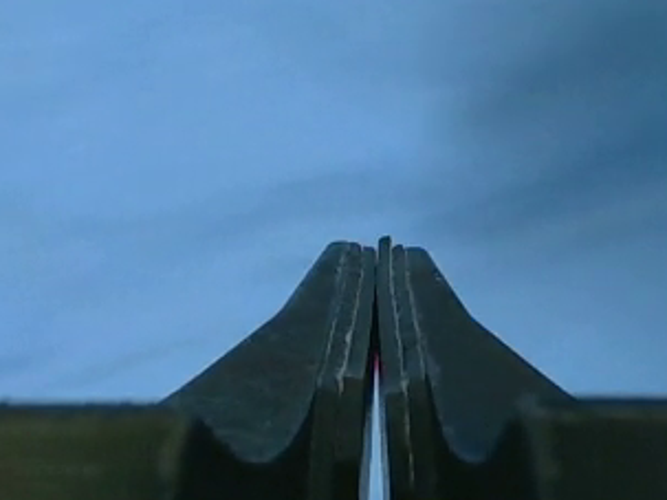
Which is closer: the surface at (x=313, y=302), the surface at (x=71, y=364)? surface at (x=313, y=302)
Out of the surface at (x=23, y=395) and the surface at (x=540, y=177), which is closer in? surface at (x=540, y=177)
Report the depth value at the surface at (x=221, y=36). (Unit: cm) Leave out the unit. 17.8
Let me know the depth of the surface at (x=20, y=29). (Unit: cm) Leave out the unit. 19.0
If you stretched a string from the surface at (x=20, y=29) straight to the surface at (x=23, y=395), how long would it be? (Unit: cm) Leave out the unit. 11.1
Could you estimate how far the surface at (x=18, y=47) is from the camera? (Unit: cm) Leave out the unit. 19.3
